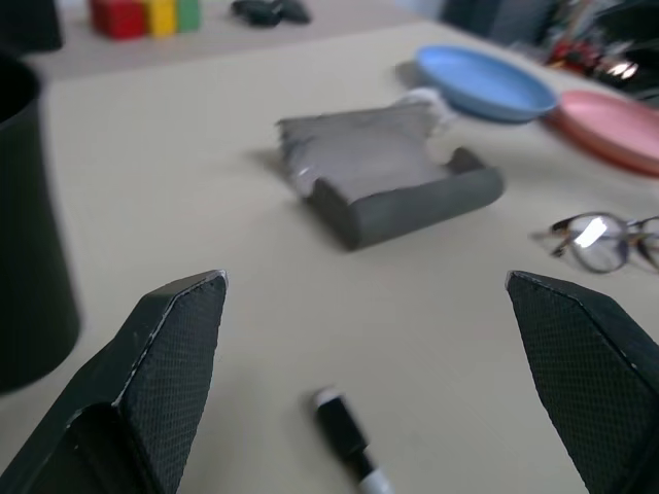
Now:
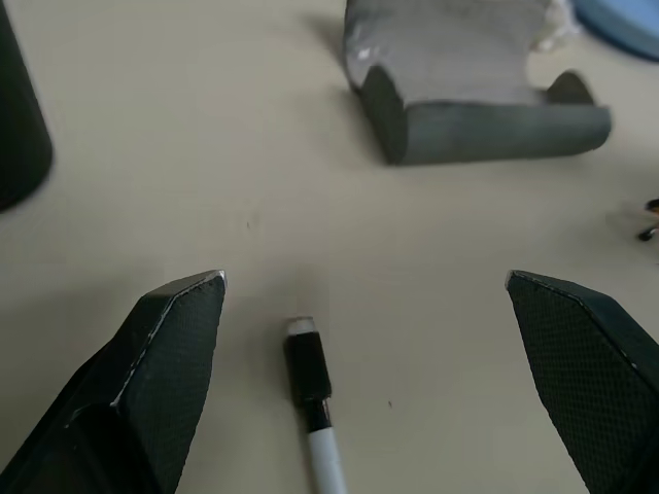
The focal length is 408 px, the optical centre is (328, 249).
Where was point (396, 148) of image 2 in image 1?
[351, 237]
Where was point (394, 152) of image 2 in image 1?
[351, 240]
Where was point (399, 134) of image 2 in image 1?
[352, 225]
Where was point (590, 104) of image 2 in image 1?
[483, 168]
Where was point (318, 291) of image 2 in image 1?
[329, 364]
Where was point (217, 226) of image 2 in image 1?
[231, 334]
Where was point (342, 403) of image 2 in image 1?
[378, 450]
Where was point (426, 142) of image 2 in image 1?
[374, 226]
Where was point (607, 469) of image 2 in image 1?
on the gripper
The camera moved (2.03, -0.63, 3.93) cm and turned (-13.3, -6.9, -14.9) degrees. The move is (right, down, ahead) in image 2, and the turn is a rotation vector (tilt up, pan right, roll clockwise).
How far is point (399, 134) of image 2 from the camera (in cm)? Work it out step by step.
Same point in image 1: (352, 225)
Lens distortion: small
Corrected for the turn = (352, 225) rotated by (13.3, 6.9, 14.9) degrees = (422, 141)
Disparity in x = 422 - 399 = 23 px
Pixels from centre = 422 - 328 = 94 px
Depth = (focal length · move right - pixels from centre · move ahead) / disparity = (408 · 2.03 - 94 · 3.93) / 23 = (828.24 - 369.42) / 23 = 458.82 / 23 = 19.9 cm
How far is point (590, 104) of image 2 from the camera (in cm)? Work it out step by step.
Same point in image 1: (483, 168)
Lens distortion: small
Corrected for the turn = (483, 168) rotated by (13.3, 6.9, 14.9) degrees = (586, 112)
Disparity in y = 112 - 104 = 8 px, too small to triangulate
Depth ≈ 26.0 cm
